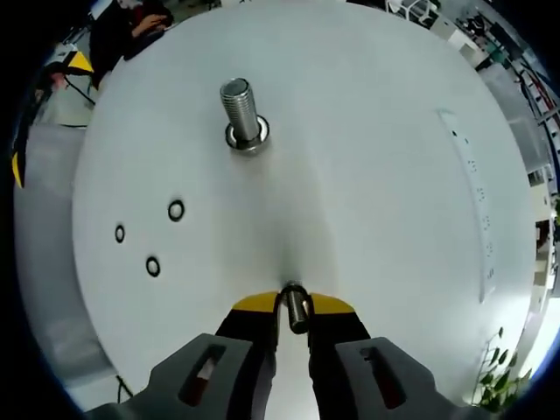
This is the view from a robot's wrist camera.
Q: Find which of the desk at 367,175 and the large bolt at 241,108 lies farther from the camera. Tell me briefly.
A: Looks like the desk.
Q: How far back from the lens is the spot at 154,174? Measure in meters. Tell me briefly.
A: Estimated at 0.144 m.
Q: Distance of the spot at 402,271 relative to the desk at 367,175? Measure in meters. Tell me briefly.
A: roughly 0.091 m
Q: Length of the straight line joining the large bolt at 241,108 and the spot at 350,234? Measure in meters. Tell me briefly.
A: Straight line: 0.118 m.
